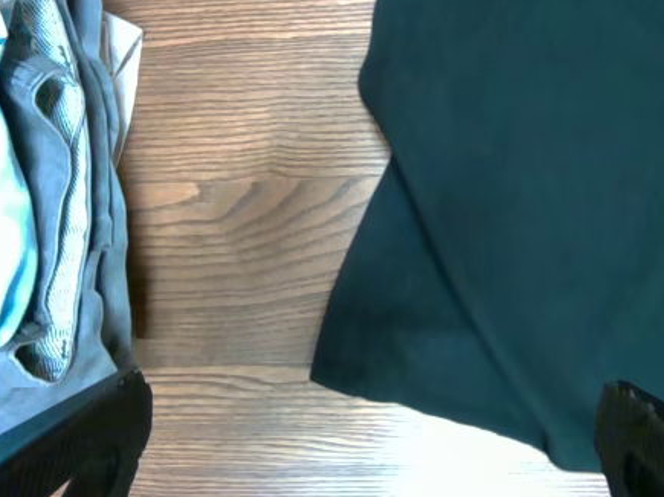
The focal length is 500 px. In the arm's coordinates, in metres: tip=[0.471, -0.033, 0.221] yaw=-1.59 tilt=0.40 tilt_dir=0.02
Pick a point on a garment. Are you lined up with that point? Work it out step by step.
Garment: pixel (609, 237)
Spot straight below the gripper: (380, 256)
Error right in the image ≈ 0.145 m
Error up in the image ≈ 0.014 m
Image right, in the arm's axes = (cos(yaw), sin(yaw)) = (cos(-1.59), sin(-1.59)) = (-0.019, -1.000)
Image up, in the arm's axes = (-sin(yaw), cos(yaw)) = (1.000, -0.019)
Move = error right × image right + error up × image up = 0.145 × (-0.019, -1.000) + 0.014 × (1.000, -0.019) = (0.011, -0.145) m
Goal = tip + move = (0.471, -0.033) + (0.011, -0.145) = (0.482, -0.178) m
Length of the move = √(0.011² + (-0.145)²) = 0.145 m
Lined up (within 0.02 m)? 0.145 ≥ 0.02, so no
